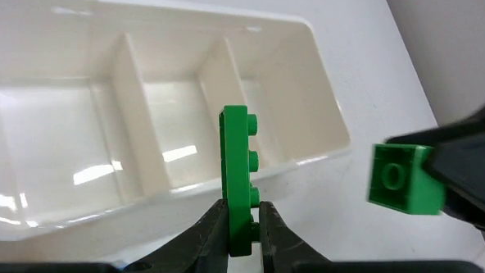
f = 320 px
the green plate at 237,177 left/right from fingers:
left: 4 millimetres
